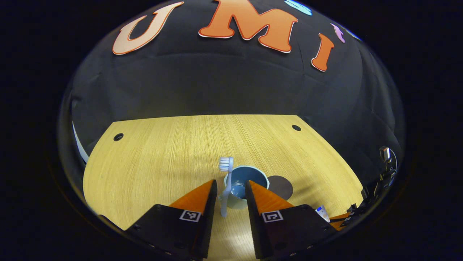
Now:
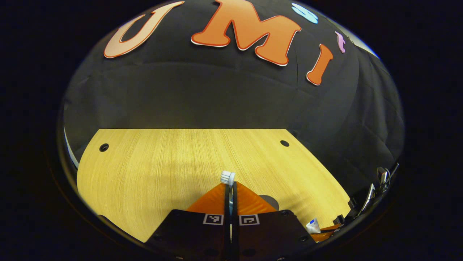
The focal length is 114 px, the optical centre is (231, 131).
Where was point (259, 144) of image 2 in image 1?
[271, 128]
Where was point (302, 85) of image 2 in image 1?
[308, 70]
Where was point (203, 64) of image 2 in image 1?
[212, 54]
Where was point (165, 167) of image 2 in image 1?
[179, 149]
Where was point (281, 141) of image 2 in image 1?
[293, 126]
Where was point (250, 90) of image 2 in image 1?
[259, 75]
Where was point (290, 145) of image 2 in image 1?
[302, 129]
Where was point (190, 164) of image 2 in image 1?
[204, 146]
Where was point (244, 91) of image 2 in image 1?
[252, 77]
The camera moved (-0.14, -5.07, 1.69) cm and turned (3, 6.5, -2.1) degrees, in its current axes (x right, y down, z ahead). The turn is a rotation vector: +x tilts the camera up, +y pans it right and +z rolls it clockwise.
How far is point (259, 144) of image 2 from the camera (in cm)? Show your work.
In image 1: (271, 128)
Lens distortion: small
Corrected for the turn = (271, 128) rotated by (-3, -6.5, 2.1) degrees = (257, 135)
Shift in y = 135 - 144 = -9 px, too small to triangulate
Depth by eye: about 50.2 cm
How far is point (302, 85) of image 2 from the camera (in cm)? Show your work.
In image 1: (308, 70)
Lens distortion: too large to triangulate
Depth by eye: about 46.7 cm
